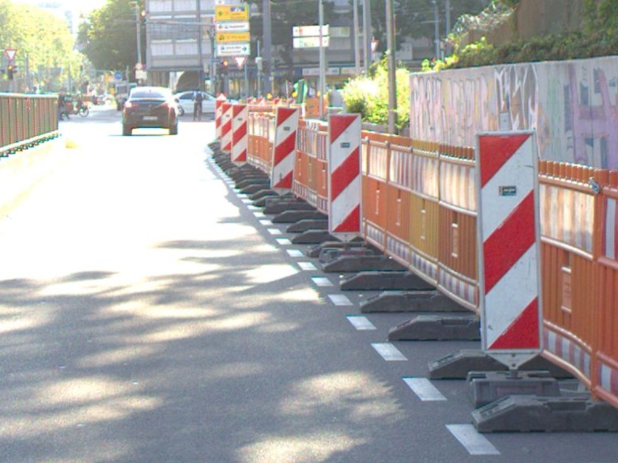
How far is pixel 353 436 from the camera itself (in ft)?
40.4

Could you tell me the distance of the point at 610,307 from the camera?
1269 cm

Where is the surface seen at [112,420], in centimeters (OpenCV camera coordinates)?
(-89, 86, 1263)

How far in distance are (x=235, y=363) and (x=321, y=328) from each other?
235cm

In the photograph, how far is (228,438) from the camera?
39.5 ft

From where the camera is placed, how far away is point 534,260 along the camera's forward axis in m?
13.1

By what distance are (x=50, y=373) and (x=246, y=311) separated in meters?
4.33

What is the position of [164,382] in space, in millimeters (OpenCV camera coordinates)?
(-741, 769, 14225)

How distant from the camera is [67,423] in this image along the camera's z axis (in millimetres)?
12547

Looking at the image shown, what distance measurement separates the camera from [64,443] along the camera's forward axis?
39.1ft

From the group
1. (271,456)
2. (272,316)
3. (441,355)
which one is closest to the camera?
(271,456)

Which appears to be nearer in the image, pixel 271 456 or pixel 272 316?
pixel 271 456

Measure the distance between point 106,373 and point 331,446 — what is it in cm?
317

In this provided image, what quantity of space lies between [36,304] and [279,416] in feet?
22.1

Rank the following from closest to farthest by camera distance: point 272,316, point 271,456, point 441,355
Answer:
point 271,456 < point 441,355 < point 272,316

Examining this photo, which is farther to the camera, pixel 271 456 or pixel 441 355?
pixel 441 355

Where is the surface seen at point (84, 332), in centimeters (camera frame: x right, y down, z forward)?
(-139, 62, 1721)

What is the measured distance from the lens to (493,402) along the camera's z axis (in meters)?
13.1

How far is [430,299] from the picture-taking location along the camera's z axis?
728 inches

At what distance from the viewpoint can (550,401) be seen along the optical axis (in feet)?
41.6

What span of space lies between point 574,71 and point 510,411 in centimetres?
1958

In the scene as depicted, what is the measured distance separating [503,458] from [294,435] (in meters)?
1.13
